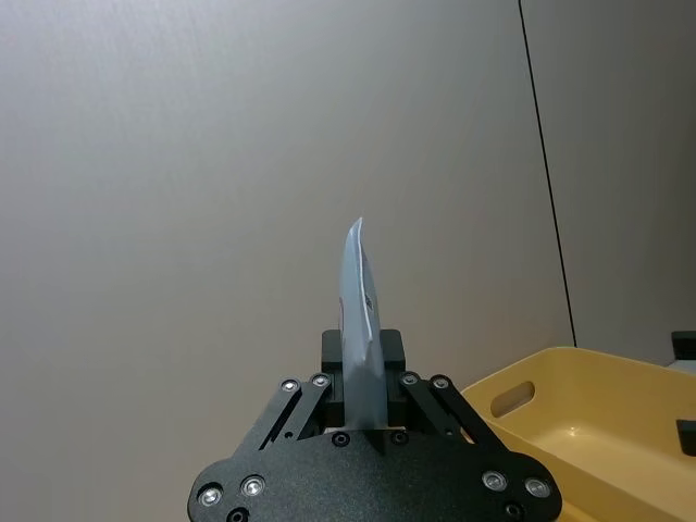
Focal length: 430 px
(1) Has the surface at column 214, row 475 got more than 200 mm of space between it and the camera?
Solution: No.
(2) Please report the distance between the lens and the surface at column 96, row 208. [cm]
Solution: 37.2 cm.
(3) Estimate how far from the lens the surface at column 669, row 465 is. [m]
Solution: 0.483 m.
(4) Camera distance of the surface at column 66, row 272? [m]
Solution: 0.366 m.
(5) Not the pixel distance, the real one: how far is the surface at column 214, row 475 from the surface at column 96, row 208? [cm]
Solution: 33.6 cm.
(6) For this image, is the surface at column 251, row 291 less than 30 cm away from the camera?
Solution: No.
